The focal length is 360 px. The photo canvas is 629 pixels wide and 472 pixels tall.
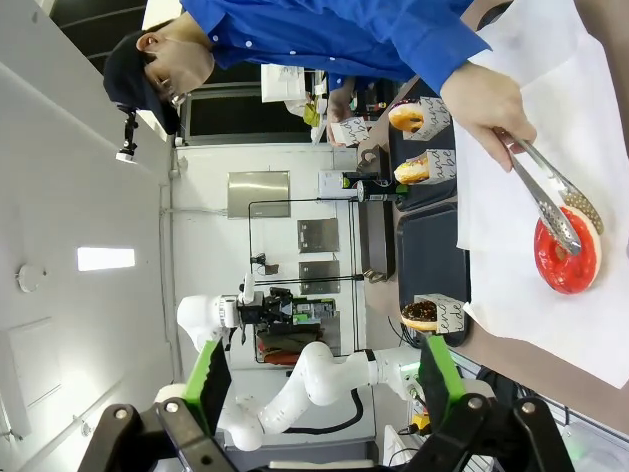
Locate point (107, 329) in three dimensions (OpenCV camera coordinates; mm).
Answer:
(-1712, 764, 2618)

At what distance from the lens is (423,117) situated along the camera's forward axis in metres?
0.593

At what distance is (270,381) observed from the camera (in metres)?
4.288

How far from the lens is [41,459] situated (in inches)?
55.18

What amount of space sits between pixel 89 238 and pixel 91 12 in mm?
2706

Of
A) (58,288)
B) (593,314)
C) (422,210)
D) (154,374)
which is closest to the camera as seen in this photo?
(593,314)

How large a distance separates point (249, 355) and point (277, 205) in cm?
189.4

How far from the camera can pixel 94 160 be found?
259.2 centimetres

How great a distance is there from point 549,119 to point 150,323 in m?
3.875

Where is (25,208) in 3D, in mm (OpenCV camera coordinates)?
(-1757, -184, 1725)

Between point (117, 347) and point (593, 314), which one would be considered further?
point (117, 347)

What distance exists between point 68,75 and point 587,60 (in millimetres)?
2945

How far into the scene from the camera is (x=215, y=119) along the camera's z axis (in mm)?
4535

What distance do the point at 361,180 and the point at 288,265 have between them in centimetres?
363.8

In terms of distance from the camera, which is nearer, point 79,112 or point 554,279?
point 554,279

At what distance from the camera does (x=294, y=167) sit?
4536 mm

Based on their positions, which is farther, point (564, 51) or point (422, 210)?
point (422, 210)

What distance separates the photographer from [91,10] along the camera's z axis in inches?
117.47

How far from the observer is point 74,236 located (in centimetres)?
228.2

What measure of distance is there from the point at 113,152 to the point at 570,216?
3.431 metres

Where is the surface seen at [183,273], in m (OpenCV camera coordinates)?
(-1.637, 0.463, 4.349)

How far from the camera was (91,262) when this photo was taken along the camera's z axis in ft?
8.218

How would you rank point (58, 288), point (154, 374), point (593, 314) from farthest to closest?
1. point (154, 374)
2. point (58, 288)
3. point (593, 314)
